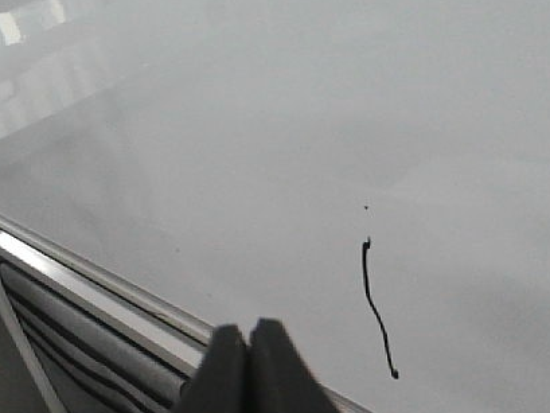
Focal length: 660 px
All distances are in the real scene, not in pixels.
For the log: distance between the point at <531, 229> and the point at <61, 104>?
Around 335 millimetres.
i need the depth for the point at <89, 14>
Estimated at 367 millimetres.
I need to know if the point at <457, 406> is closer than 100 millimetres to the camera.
No.
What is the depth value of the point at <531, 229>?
It's about 233 millimetres away.
